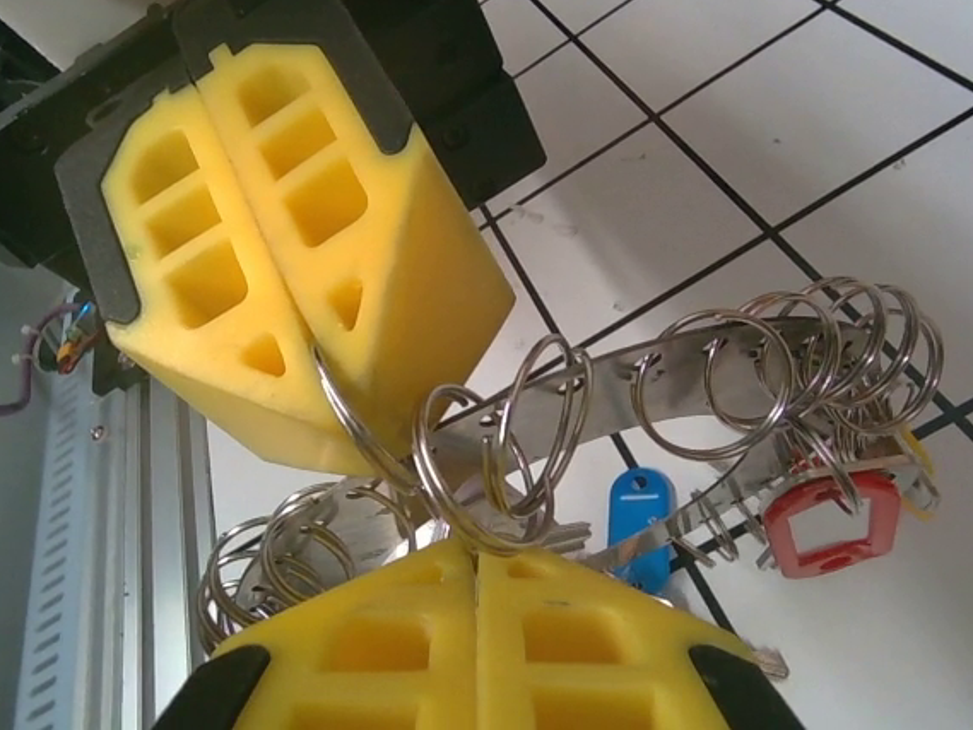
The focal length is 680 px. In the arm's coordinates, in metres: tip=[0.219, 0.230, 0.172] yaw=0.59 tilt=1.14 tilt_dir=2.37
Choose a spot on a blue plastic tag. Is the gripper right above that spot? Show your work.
Blue plastic tag: pixel (640, 500)
Going straight down, the gripper lands at: (477, 576)
Error right in the picture ≈ -0.003 m
Error up in the picture ≈ 0.067 m
Picture right, in the arm's axes = (cos(yaw), sin(yaw)) = (cos(0.59), sin(0.59)) = (0.831, 0.556)
Picture up, in the arm's axes = (-sin(yaw), cos(yaw)) = (-0.556, 0.831)
Move = error right × picture right + error up × picture up = -0.003 × (0.831, 0.556) + 0.067 × (-0.556, 0.831) = (-0.040, 0.054) m
Target = tip + move = (0.219, 0.230) + (-0.040, 0.054) = (0.179, 0.284) m
Distance to move = √((-0.040)² + 0.054²) = 0.067 m
Lined up (within 0.02 m)? 0.067 ≥ 0.02, so no
